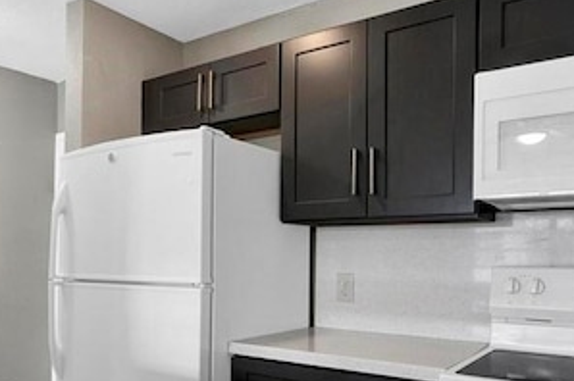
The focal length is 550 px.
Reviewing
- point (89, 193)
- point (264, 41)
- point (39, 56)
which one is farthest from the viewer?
point (39, 56)

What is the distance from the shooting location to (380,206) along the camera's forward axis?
7.44 feet

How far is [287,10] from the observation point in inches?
119

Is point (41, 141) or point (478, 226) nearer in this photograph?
point (478, 226)

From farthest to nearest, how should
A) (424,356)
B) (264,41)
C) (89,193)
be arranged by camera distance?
(264,41) → (89,193) → (424,356)

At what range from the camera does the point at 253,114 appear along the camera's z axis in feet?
8.74

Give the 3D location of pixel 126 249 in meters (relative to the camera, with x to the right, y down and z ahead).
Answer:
(-0.67, 0.25, 2.20)

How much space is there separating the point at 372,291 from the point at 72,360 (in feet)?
4.62

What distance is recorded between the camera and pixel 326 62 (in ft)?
8.12

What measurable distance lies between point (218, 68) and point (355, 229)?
1029mm

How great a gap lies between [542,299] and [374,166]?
2.62ft

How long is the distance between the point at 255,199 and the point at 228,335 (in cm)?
59

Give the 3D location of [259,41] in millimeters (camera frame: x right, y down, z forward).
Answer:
(-168, -773, 3104)

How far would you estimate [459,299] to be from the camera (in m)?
2.36

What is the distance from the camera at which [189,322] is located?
2.00 m

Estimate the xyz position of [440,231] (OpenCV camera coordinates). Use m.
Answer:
(0.65, 0.19, 2.46)

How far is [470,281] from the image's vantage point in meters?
2.34

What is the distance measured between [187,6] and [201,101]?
52 cm

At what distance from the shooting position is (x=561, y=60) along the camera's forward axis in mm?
1946

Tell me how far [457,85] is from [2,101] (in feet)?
10.1

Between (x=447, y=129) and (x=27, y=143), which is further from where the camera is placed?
(x=27, y=143)

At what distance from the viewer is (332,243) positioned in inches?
107
